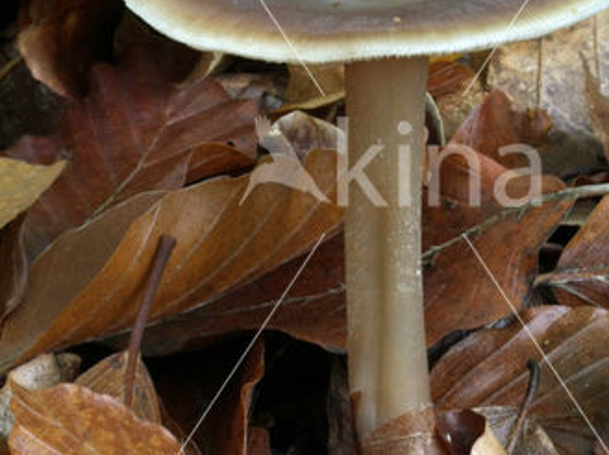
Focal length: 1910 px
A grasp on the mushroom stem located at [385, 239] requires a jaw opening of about 1.0 centimetres.
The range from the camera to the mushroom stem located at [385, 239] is 24.9 centimetres.
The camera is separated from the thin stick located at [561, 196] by 27.1 centimetres.
